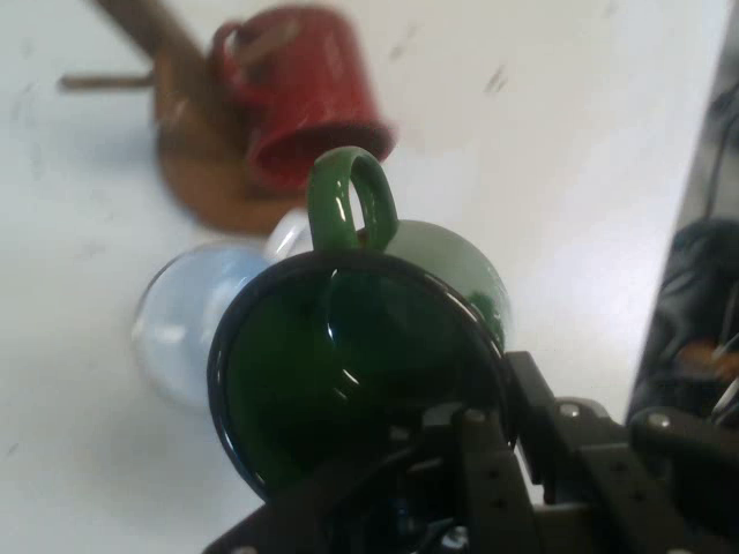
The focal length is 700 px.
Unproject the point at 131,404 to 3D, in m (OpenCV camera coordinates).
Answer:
(-0.180, 0.097, 0.530)

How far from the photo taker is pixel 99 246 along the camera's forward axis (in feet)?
1.79

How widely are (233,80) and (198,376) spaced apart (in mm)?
184

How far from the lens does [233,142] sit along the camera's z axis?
49.0 centimetres

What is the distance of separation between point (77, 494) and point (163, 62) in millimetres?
345

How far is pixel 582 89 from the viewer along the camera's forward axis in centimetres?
53.1

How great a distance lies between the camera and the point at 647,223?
20.24 inches

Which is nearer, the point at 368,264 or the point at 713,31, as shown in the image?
the point at 368,264

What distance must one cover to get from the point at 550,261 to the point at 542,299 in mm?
29

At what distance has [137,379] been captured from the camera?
53.2cm

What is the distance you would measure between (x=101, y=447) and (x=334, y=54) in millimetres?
335

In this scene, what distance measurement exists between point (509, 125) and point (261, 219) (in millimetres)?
202

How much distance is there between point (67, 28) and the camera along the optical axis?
57.4 cm

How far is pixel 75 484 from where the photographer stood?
52.7 centimetres

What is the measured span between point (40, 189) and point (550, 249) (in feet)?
1.30

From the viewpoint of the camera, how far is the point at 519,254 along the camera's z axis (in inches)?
20.44

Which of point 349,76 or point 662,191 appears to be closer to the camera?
point 349,76

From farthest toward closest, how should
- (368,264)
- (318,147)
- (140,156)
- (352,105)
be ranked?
(140,156)
(318,147)
(352,105)
(368,264)

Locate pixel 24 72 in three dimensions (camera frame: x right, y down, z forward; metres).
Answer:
(-0.280, -0.166, 0.571)

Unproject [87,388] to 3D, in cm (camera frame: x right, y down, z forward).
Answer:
(-21.5, 8.5, 53.4)

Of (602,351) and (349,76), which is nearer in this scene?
(349,76)

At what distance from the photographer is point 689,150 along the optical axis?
1.701ft

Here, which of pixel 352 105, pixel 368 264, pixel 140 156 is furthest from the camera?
pixel 140 156
